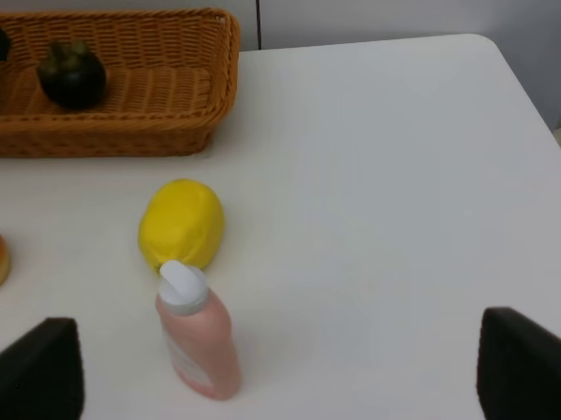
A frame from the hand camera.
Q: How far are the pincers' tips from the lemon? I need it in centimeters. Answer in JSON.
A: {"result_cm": 32.3}
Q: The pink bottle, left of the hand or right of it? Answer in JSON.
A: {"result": "left"}
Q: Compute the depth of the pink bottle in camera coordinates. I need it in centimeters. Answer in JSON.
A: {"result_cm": 33.2}
